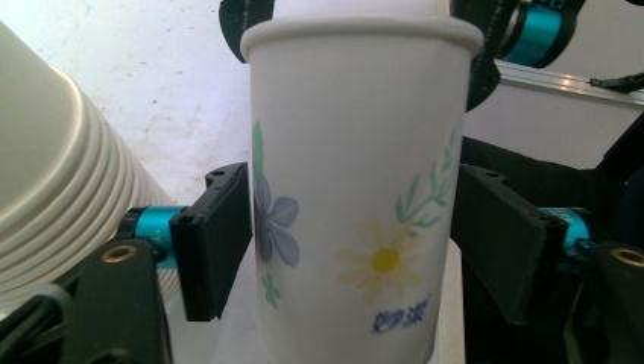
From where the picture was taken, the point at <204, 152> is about 8.4 inches away.
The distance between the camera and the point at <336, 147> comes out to 2.4 inches.
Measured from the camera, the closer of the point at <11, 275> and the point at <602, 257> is the point at <602, 257>.
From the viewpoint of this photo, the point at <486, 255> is 3.2 inches away.
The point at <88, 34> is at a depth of 10.8 inches.
